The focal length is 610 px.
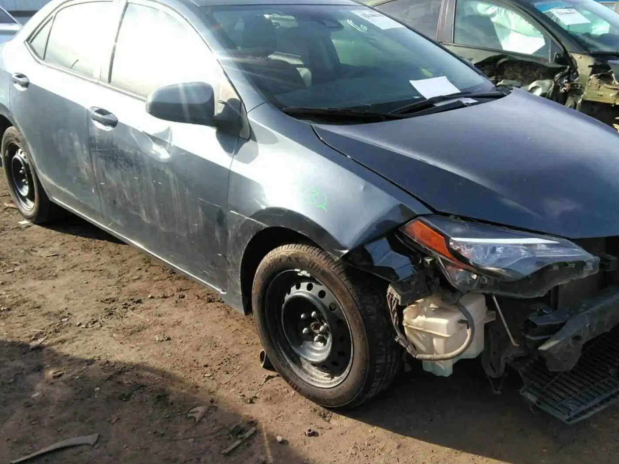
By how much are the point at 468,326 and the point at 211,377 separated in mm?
1367

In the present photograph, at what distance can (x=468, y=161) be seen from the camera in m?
2.45

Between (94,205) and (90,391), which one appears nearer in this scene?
(90,391)

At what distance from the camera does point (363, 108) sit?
2815mm

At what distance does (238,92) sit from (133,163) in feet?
2.73

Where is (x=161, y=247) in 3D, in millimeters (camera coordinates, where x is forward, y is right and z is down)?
(3339, -803, 85)

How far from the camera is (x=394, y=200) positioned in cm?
229

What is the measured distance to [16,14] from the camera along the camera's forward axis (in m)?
12.4

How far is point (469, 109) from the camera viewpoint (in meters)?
3.00

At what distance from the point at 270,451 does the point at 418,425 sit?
0.66m

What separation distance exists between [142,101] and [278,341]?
1.45 meters

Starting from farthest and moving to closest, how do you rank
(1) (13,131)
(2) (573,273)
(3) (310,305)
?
(1) (13,131)
(3) (310,305)
(2) (573,273)

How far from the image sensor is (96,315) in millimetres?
3601

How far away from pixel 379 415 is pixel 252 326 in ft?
3.38

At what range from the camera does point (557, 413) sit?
2347 mm

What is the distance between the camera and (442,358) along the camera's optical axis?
2293 millimetres

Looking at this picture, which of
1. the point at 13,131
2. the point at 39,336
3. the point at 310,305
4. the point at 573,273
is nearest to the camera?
the point at 573,273

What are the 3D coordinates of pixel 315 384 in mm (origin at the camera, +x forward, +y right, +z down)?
(2736, 29, 693)

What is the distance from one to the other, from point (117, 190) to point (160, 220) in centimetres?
43

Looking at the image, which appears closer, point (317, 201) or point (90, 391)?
point (317, 201)

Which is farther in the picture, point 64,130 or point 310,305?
point 64,130

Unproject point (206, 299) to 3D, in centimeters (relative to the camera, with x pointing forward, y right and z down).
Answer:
(374, -63, 42)

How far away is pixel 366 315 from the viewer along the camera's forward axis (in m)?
2.39
